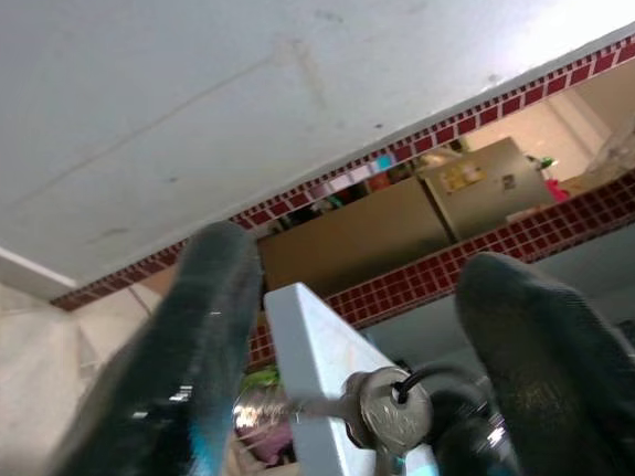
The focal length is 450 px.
From where the picture was taken, the spot at (416, 41) is about 79.6 cm away.
Of the spot at (115, 126) and the spot at (230, 282), the one farther from the camera is the spot at (115, 126).
The picture puts the spot at (22, 190) at a depth of 84.0 cm.
The distance between the camera and the spot at (149, 175) comes out to 88.3 cm.
The range from the camera to the spot at (356, 94) is 85.8 cm.
From the lens, the spot at (282, 16) is about 71.1 cm away.
